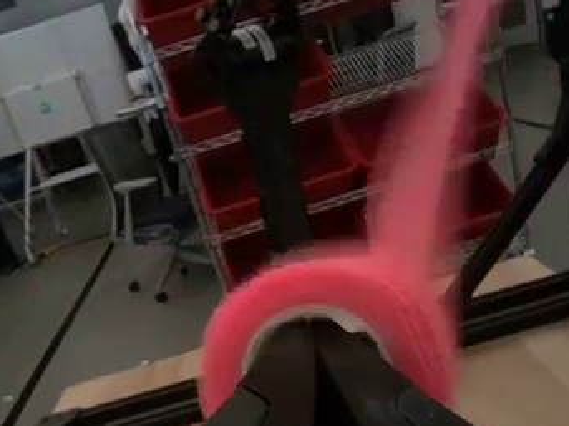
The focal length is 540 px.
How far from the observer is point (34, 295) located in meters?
3.760

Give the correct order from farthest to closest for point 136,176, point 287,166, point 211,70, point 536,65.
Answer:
point 536,65 → point 136,176 → point 287,166 → point 211,70

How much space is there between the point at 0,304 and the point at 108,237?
1.128 meters

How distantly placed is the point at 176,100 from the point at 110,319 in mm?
1648

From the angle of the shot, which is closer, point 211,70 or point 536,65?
point 211,70

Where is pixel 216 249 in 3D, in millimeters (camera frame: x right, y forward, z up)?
(-258, 2019, -139)

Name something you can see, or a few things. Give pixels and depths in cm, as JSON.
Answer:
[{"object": "compact roll", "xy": [314, 280], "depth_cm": 9.6}]

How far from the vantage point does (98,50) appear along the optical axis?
4.541 metres

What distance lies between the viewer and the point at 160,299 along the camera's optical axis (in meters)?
3.067

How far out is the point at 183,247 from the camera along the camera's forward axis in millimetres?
3253

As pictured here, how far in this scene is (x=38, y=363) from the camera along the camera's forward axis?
8.866 feet

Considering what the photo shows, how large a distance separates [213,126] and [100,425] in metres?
1.312

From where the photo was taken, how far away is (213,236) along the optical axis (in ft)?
6.459

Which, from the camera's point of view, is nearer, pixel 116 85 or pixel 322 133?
pixel 322 133

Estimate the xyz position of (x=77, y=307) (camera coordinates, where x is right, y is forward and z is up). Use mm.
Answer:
(-1313, 3310, -597)

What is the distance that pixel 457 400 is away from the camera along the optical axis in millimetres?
554

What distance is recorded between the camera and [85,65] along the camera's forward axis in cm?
455.4

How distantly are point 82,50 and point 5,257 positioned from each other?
1873 mm
